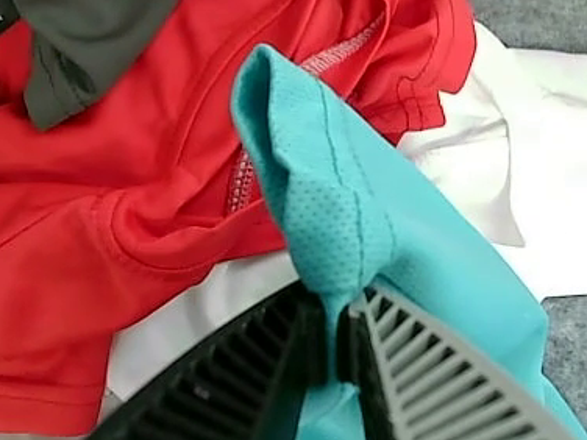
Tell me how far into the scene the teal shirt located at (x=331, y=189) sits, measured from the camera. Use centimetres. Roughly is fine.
The depth is 12 cm.
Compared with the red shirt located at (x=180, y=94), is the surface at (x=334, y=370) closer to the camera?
Yep
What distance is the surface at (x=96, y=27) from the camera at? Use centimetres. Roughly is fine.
The camera is 23 cm from the surface at (x=96, y=27).
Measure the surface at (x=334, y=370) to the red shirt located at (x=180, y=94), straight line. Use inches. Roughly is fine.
The distance is about 5 in.
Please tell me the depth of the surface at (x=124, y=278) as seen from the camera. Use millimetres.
Roughly 219 mm.
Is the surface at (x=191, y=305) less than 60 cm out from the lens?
Yep
